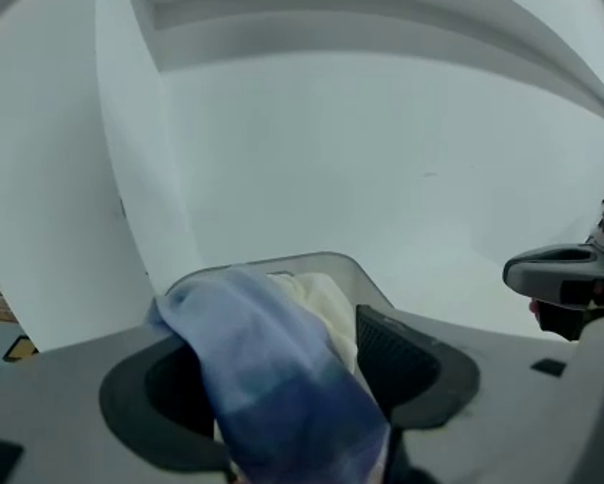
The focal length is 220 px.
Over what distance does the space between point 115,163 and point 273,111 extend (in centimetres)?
28.4

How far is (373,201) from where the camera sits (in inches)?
19.04

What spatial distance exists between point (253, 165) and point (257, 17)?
0.293 m

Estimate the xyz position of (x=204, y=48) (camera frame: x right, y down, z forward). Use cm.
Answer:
(-17.7, -34.6, 27.4)

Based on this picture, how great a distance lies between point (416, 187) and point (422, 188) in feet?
0.067

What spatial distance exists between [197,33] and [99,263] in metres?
0.419

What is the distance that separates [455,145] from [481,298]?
45.6 centimetres

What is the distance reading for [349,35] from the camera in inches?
12.38

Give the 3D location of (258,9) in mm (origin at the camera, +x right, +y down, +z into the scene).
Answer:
(-77, -429, 259)

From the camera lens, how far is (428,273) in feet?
2.013

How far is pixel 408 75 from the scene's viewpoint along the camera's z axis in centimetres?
37.4

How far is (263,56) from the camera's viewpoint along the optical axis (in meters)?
0.306

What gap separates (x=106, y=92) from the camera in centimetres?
15.3

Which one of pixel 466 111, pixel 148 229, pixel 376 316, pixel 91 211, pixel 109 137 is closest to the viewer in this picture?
pixel 376 316

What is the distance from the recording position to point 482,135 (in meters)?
0.484

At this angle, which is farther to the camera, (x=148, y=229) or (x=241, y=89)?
(x=241, y=89)

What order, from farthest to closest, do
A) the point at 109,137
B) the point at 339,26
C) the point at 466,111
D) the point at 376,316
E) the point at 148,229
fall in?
the point at 466,111 > the point at 339,26 > the point at 148,229 > the point at 109,137 > the point at 376,316

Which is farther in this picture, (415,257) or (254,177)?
(415,257)

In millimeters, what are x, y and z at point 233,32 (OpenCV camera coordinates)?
(-124, -379, 272)

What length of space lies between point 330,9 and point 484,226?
779 mm

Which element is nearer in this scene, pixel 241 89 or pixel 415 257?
pixel 241 89

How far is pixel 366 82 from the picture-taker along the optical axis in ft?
1.201

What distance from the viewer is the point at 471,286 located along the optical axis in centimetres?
58.3
